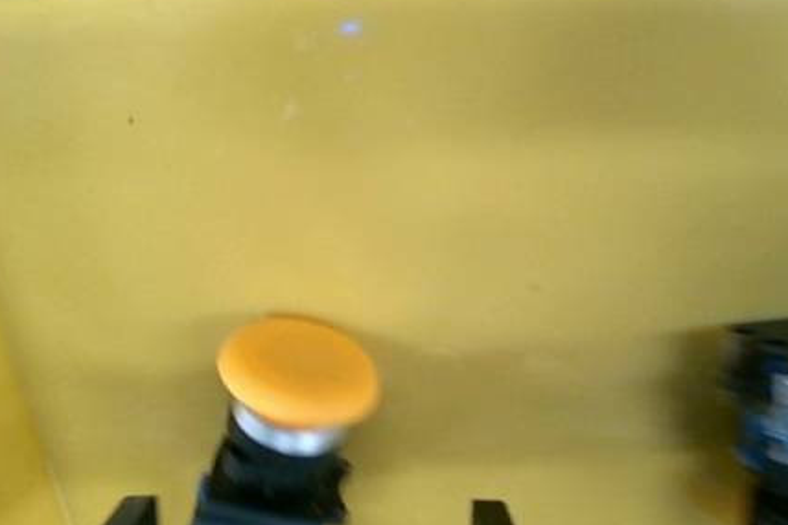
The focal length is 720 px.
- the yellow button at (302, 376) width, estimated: 39 mm.
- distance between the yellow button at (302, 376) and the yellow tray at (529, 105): 85 mm.
